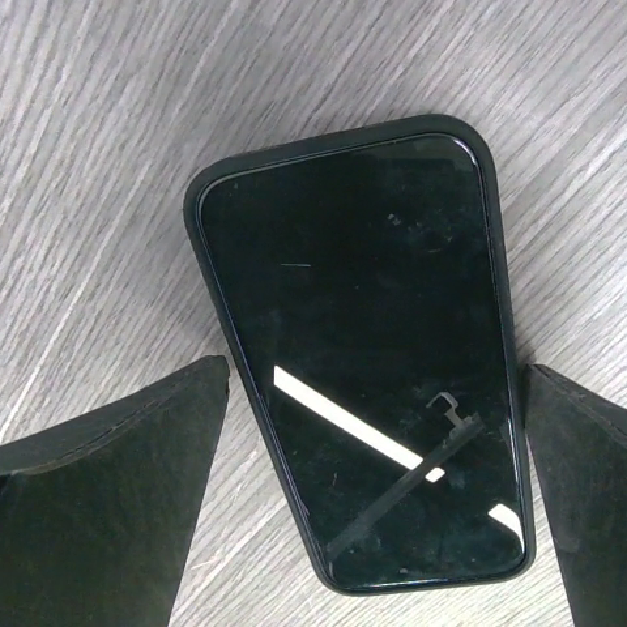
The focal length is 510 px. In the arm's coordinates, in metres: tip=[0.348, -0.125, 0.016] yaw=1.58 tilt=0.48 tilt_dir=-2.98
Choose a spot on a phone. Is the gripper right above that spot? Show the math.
Phone: at (348, 247)
Where the gripper would land: (371, 374)
Gap right in the picture ~ -0.005 m
Gap up in the picture ~ 0.040 m
Picture right, in the arm's axes = (cos(yaw), sin(yaw)) = (cos(1.58), sin(1.58)) = (-0.009, 1.000)
Picture up, in the arm's axes = (-sin(yaw), cos(yaw)) = (-1.000, -0.009)
Move = gap right * picture right + gap up * picture up = -0.005 * (-0.009, 1.000) + 0.040 * (-1.000, -0.009) = (-0.040, -0.005) m
New position = tip + move = (0.348, -0.125) + (-0.040, -0.005) = (0.308, -0.130) m
Distance to move = sqrt((-0.040)**2 + (-0.005)**2) = 0.040 m
Lined up (within 0.02 m)? 0.040 >= 0.02, so no
